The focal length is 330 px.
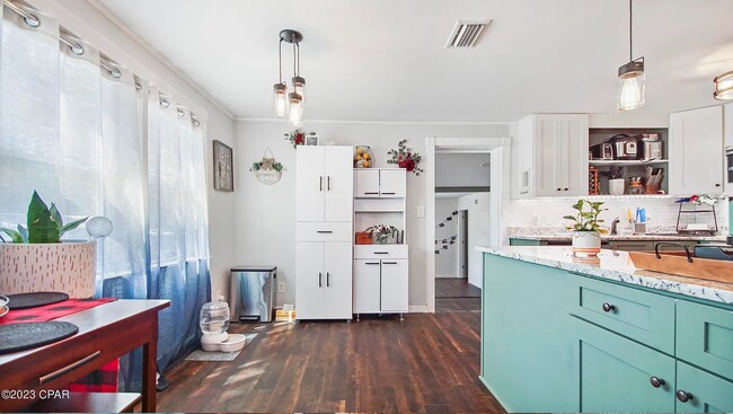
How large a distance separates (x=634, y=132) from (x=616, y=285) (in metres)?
4.00

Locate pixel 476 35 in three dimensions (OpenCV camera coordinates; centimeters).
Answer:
(72, -113, 217)

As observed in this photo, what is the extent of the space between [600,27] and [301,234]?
3118mm

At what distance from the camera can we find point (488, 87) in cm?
310

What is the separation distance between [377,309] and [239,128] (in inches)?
109

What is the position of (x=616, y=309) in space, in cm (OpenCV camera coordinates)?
(90, 37, 119)

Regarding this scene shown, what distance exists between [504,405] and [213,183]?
3.19m

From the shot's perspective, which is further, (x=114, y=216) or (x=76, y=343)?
(x=114, y=216)

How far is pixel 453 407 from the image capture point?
6.60ft

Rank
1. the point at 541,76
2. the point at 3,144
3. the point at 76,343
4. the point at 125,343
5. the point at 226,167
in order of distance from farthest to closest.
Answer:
1. the point at 226,167
2. the point at 541,76
3. the point at 3,144
4. the point at 125,343
5. the point at 76,343

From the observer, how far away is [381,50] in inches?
94.0

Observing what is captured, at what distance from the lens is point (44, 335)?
86cm

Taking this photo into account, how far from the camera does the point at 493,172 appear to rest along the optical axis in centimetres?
443

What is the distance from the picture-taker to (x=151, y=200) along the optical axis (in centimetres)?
233

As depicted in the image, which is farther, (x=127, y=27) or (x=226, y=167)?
(x=226, y=167)

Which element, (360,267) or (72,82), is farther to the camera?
(360,267)

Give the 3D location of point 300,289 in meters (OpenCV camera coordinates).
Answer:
(-0.74, 0.92, 3.71)

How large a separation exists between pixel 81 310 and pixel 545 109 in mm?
4221

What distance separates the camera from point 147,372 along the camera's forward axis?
1212 mm

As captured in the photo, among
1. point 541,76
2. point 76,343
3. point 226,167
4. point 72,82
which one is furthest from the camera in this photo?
point 226,167

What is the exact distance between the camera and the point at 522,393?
1761 millimetres

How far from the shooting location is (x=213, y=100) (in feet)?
11.4

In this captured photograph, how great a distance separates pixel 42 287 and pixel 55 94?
3.13ft
